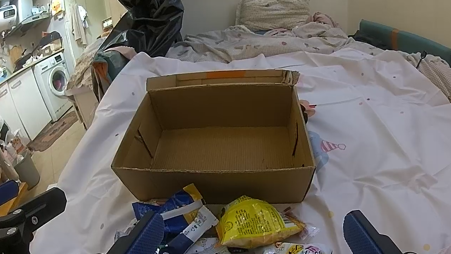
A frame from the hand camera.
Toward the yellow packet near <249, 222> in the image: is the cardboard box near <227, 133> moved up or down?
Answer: down
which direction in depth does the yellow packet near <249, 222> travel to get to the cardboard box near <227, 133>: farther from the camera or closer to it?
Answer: farther
